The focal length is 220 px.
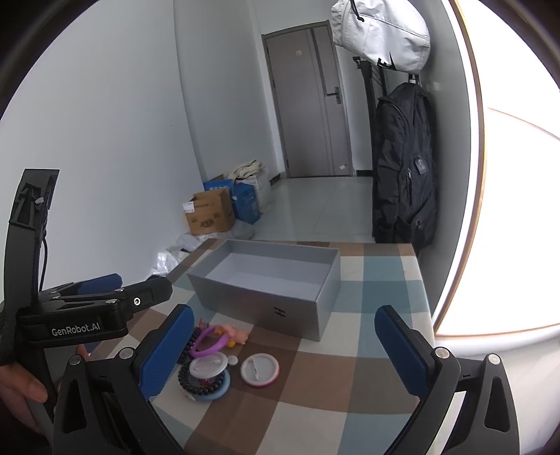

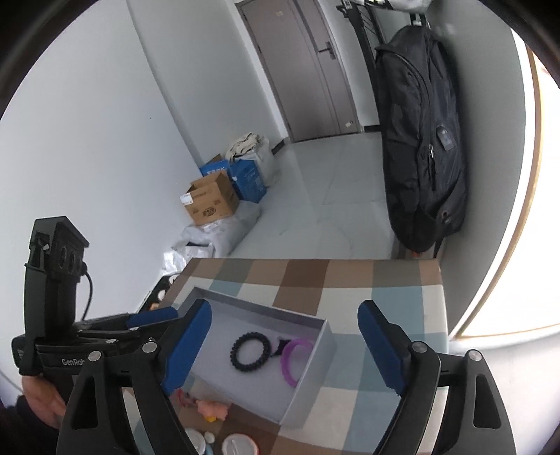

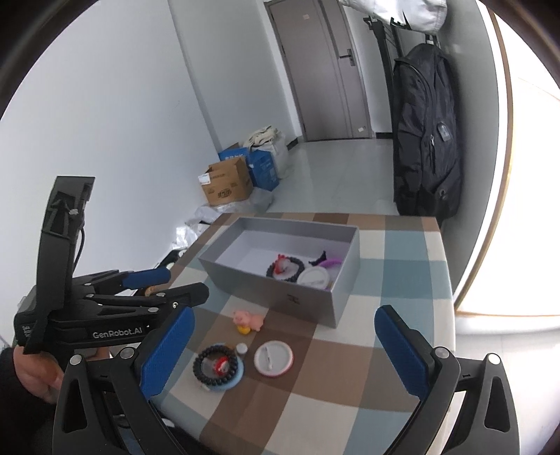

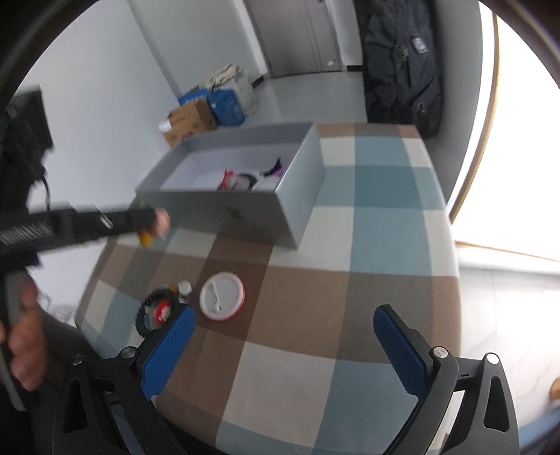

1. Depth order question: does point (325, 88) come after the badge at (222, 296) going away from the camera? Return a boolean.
True
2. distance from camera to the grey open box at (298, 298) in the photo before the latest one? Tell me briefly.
About 0.204 meters.
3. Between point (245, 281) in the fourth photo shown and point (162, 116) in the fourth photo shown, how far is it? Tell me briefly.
About 1.322 meters apart.
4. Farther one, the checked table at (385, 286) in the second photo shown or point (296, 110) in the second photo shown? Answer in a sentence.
My answer is point (296, 110) in the second photo shown.
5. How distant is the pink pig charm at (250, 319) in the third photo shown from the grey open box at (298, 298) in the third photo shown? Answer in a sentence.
The distance is about 0.067 meters.
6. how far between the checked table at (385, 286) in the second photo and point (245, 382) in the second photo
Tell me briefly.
About 0.200 meters.
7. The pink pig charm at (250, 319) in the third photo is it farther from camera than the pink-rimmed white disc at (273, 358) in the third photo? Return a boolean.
True
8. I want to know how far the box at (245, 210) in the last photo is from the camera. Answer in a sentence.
The box at (245, 210) in the last photo sits about 0.151 meters away.
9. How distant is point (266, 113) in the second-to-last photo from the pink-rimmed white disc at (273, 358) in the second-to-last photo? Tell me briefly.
2.193 meters or so.
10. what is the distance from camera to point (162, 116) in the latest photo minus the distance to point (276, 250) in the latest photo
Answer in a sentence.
The gap is 0.788 meters.
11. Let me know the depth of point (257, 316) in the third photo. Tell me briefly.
Around 0.237 meters.
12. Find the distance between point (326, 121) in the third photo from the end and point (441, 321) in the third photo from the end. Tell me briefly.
Best guess: 2.452 meters.
